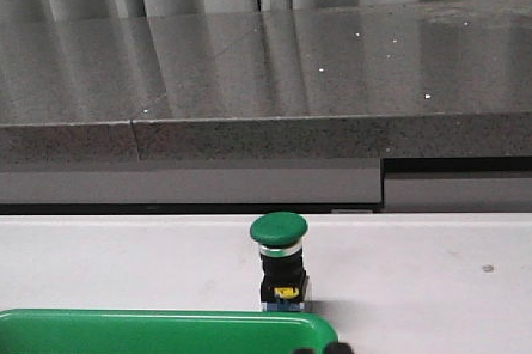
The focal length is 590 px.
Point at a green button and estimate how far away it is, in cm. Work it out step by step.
Position in the image: (277, 229)
Opposite edges: (250, 229), (306, 229)
Size in pixels = 306 - 250 = 56 px
Real size ≈ 3.7 cm
Distance from the camera = focal length · real size / size in pixels = 590 · 3.7 / 56 = 39.0 cm
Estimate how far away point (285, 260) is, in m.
0.385
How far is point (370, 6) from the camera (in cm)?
101.1
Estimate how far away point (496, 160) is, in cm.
53.0
